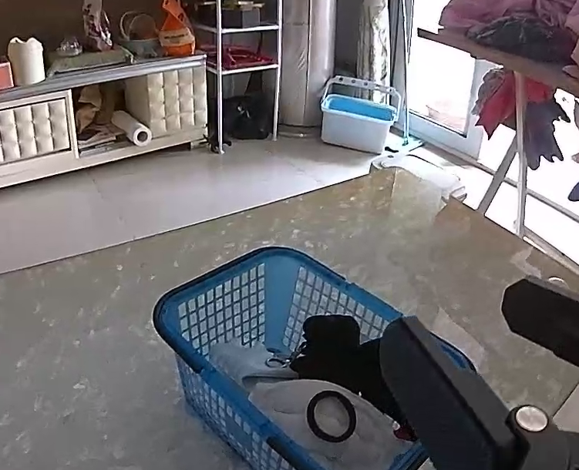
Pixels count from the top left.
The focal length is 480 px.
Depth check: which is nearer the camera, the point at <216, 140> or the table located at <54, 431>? table located at <54, 431>
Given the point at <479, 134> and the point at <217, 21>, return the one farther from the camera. point at <479, 134>
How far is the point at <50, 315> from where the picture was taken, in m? 0.55
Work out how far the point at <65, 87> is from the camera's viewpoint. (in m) 1.50
